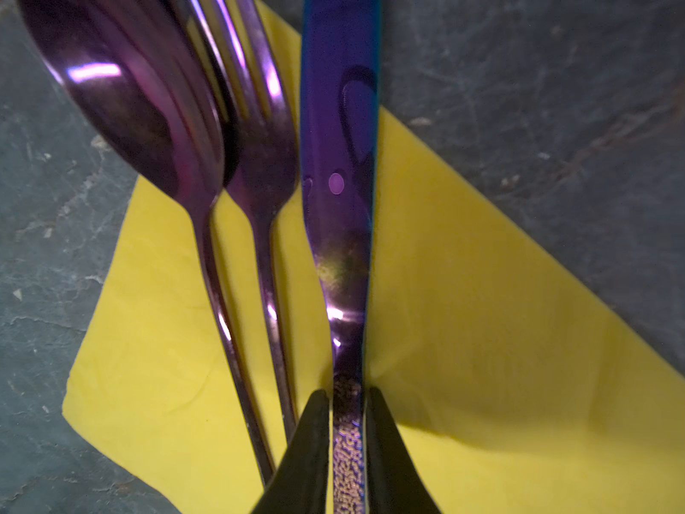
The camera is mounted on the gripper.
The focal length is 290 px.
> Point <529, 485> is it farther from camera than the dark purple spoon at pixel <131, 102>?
yep
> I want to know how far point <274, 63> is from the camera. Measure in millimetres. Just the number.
65
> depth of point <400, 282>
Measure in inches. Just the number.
3.1
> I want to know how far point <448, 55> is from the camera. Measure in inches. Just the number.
2.4
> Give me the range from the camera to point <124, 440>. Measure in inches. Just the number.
5.6
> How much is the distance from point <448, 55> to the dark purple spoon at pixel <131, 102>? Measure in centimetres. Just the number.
7.1
